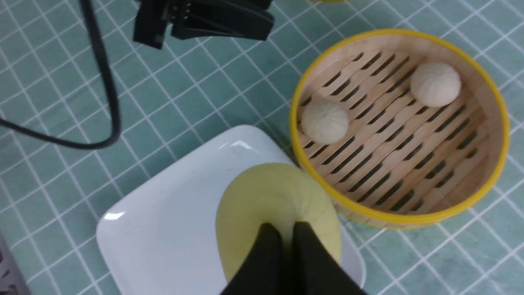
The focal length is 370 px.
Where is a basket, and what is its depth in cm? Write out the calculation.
Location: (412, 166)
Opposite edges: (332, 46), (468, 207)
Span in the image = √((468 − 332)² + (207 − 46)²) = 211 px
True span ≈ 22.3 cm
Distance = focal length × true span ÷ span in the image = 370 × 22.3 ÷ 211 = 39.1 cm
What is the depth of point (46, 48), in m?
0.551
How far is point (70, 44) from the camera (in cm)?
54.9
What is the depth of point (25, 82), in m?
0.535
